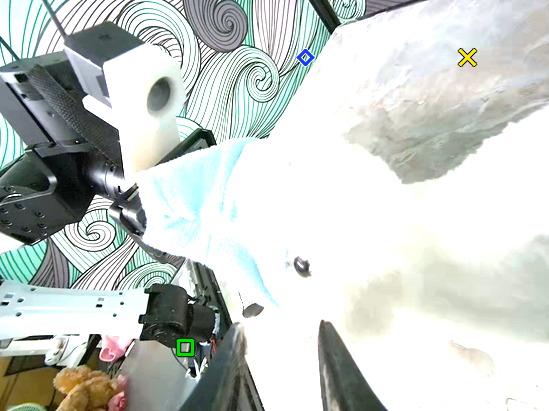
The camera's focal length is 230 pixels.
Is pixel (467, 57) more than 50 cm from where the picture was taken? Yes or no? no
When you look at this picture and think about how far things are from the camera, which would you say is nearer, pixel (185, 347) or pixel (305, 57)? pixel (185, 347)
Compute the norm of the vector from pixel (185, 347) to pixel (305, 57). 81.3 cm
